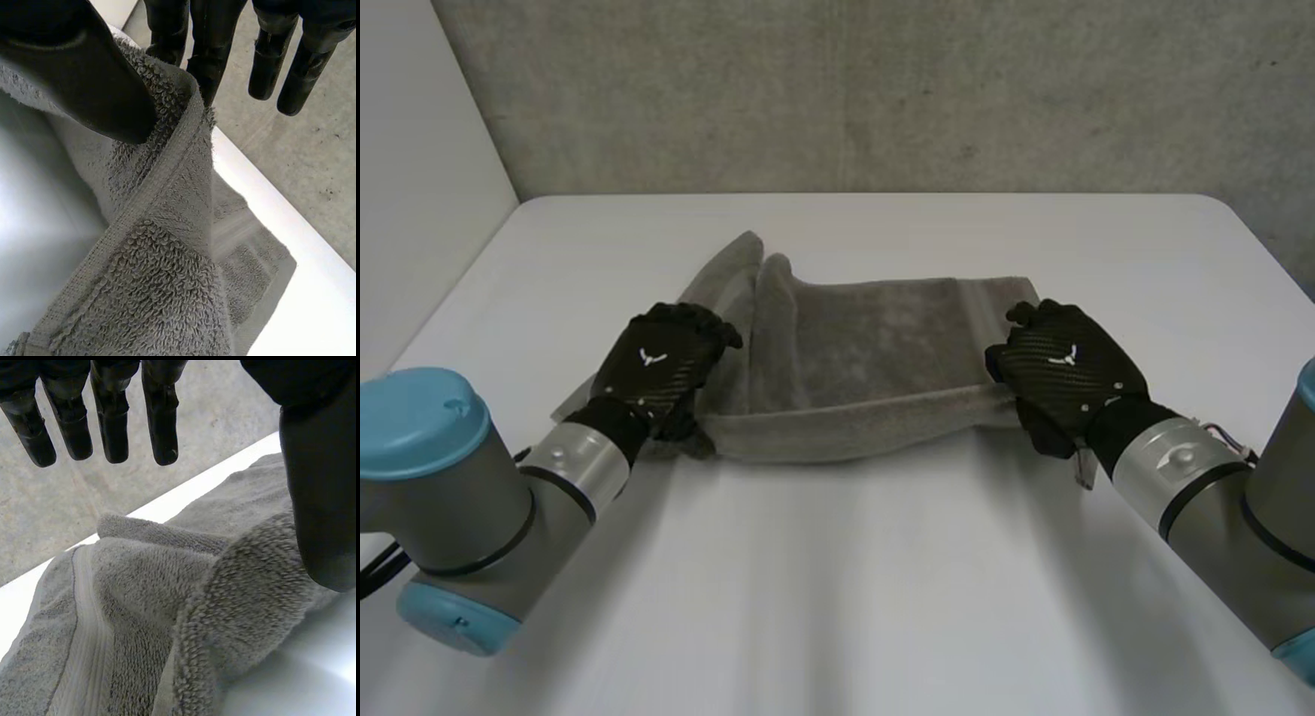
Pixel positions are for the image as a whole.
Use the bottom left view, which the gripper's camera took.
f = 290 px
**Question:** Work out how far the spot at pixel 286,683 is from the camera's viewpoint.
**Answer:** 21.9 cm or so.

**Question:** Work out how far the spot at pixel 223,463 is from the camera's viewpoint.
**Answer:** 81.9 cm or so.

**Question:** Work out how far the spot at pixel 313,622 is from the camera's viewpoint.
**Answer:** 26.2 cm or so.

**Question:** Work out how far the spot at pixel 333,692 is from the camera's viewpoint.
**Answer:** 20.6 cm or so.

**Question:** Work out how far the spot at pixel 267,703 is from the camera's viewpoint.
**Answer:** 20.9 cm or so.

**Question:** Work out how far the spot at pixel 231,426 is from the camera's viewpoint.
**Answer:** 85.9 cm or so.

